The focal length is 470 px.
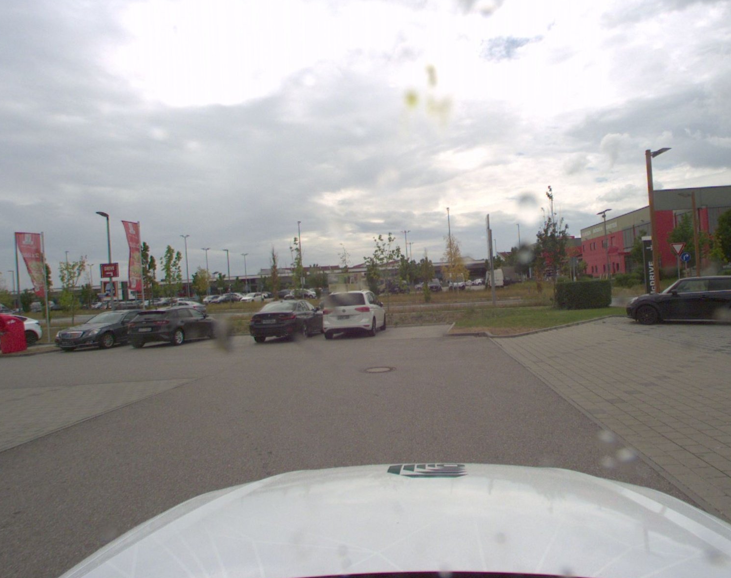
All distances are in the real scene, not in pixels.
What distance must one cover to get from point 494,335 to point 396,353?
3.58 m

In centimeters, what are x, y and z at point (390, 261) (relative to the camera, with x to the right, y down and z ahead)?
(143, -142, 2457)

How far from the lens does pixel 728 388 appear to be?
577 centimetres

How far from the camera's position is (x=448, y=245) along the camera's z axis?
53035 millimetres

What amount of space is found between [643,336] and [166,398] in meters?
10.7

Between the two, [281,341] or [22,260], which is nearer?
[281,341]

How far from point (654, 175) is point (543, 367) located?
12.2m

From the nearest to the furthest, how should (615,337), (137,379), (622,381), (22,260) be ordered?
(622,381) → (137,379) → (615,337) → (22,260)

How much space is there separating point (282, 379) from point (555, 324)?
997 centimetres

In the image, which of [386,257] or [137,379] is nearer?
[137,379]

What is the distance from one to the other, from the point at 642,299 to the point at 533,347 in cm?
586

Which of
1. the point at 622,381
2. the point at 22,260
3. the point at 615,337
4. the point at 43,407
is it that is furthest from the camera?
the point at 22,260

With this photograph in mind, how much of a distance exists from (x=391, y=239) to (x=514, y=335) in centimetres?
1250

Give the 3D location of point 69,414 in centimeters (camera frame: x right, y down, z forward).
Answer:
(-387, 165, 684)

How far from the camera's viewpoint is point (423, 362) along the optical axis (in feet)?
31.5

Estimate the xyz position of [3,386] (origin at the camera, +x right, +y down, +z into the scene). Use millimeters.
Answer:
(-7246, 1948, 10604)

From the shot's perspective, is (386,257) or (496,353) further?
(386,257)

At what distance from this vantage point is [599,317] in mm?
16457

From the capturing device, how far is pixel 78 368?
42.8ft

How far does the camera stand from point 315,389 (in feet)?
24.4

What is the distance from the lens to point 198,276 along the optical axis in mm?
62999

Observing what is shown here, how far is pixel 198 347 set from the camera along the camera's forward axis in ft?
57.5

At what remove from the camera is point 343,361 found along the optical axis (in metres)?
10.6
